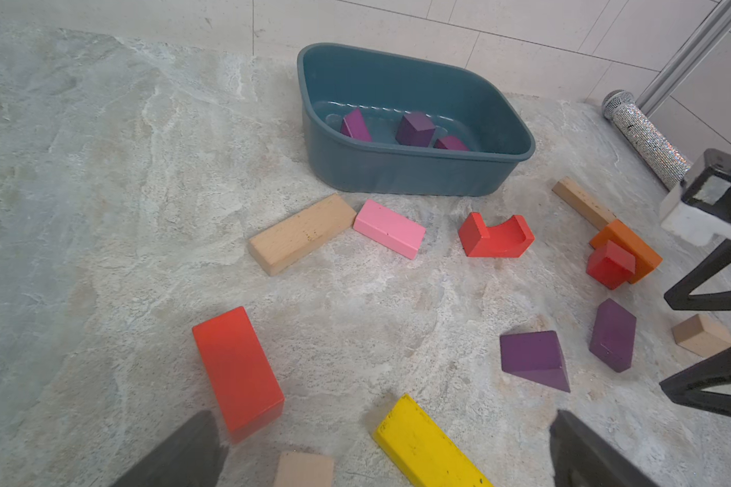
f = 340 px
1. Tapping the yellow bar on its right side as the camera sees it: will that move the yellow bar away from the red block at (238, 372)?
No.
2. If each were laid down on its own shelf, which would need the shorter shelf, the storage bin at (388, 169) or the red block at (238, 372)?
The red block.
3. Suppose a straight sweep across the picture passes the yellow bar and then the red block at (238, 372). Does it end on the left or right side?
Left.
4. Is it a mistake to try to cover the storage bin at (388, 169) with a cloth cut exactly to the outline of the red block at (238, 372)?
Yes.
